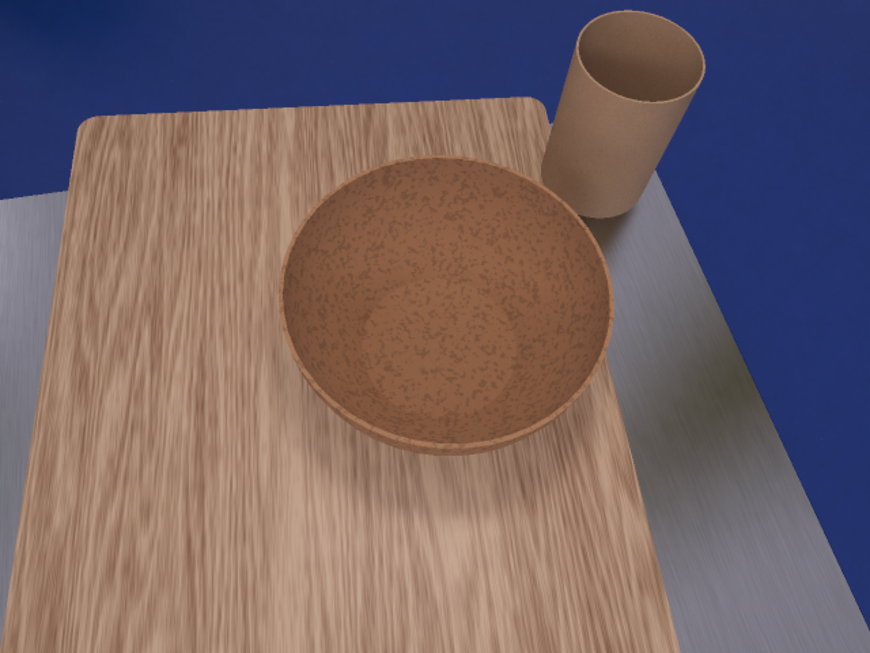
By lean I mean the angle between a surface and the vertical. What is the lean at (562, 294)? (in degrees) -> about 30 deg
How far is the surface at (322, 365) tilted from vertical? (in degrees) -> about 31 deg
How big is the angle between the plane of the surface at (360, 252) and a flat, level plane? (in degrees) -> about 56 deg
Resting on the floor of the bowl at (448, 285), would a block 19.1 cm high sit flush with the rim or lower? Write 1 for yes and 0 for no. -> 0
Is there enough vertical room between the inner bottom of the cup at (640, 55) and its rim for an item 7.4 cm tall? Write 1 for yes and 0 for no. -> 1
